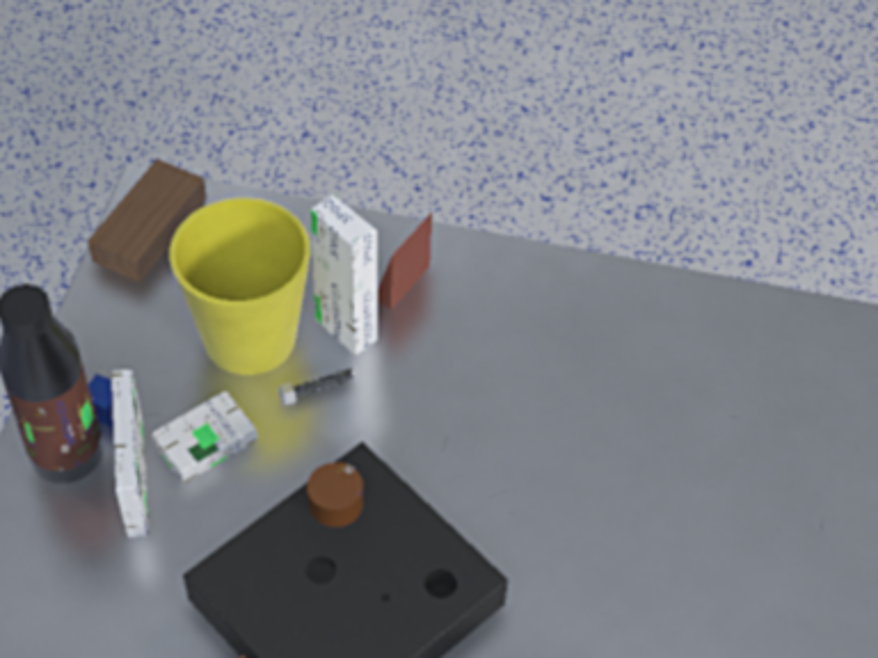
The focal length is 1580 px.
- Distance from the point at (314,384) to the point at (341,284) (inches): 3
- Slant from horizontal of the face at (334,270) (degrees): 90
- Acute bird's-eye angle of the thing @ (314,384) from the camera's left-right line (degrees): 23
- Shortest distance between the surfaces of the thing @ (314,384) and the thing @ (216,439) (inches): 1
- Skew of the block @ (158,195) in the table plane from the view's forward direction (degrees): 25
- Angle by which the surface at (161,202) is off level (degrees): 0
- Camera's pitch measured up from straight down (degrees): 37
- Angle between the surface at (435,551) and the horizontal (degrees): 0
